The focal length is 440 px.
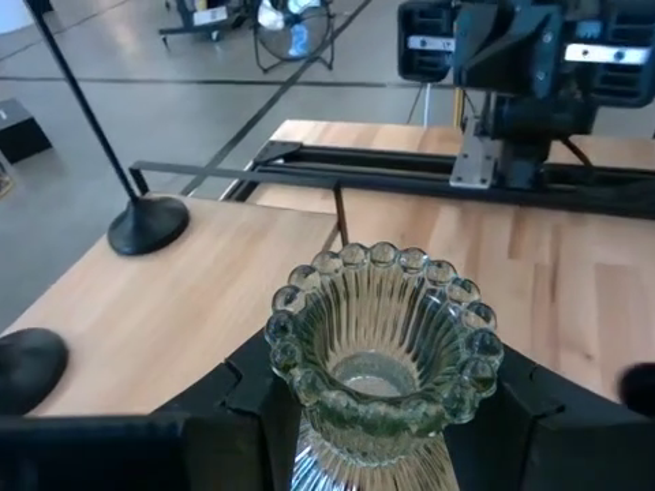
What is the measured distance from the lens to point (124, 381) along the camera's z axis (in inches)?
10.40

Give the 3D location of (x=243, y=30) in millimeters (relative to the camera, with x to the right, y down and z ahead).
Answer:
(-739, -1894, 3886)

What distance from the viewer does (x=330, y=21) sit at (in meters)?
3.25

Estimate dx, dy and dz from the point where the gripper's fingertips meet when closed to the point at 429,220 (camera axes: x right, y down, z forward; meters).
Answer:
(0.117, -0.051, 0.441)

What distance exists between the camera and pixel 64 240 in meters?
2.07

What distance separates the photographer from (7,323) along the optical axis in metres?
1.72

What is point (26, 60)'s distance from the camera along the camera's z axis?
162.81 inches

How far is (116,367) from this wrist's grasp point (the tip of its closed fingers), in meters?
0.22

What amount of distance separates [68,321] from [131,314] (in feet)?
0.15

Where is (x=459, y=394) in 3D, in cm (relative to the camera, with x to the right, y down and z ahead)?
(2.1, 2.4, 7.0)

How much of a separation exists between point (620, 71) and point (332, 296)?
0.993 feet

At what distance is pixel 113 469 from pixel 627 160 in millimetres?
682

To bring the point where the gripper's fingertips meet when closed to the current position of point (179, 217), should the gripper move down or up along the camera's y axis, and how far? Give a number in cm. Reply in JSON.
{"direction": "up", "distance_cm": 4.3}

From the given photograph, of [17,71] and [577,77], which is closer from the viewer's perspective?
[577,77]

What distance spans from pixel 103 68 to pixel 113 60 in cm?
16.4

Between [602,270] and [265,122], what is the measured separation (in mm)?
2423

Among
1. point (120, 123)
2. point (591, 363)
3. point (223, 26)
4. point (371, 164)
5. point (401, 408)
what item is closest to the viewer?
point (401, 408)

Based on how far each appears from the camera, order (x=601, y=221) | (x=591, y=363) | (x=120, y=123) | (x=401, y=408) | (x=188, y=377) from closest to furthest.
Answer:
1. (x=401, y=408)
2. (x=188, y=377)
3. (x=591, y=363)
4. (x=601, y=221)
5. (x=120, y=123)

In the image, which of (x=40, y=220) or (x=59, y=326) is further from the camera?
(x=40, y=220)

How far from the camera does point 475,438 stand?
7.7 centimetres

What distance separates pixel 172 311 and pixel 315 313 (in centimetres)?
24.1

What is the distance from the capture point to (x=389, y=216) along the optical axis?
56.7cm

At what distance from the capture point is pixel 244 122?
2.68 meters

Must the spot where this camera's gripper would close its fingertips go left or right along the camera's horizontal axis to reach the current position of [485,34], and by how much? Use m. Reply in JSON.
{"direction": "right", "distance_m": 0.096}

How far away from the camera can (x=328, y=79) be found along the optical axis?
300.2cm

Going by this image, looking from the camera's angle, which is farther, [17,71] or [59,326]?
[17,71]

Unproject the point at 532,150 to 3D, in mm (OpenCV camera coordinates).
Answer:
(238, -110, 512)
